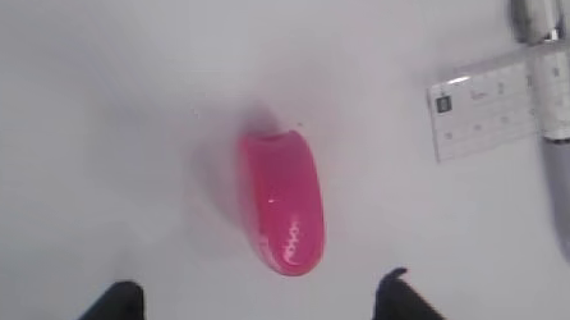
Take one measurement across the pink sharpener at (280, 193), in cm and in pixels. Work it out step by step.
Actual span ≈ 4.0 cm
Endpoints: (274, 135), (289, 275)
Span in the image = sqrt((289 - 274)^2 + (275 - 135)^2) = 141 px
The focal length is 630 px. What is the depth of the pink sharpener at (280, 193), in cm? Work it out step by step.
Distance = focal length * actual span / span in the image = 630 * 4.0 / 141 = 17.9 cm
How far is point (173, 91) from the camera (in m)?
0.19
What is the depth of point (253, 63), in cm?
19.3
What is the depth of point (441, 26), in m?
0.20
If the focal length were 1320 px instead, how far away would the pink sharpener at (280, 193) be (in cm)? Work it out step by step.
Distance = focal length * actual span / span in the image = 1320 * 4.0 / 141 = 37.4 cm
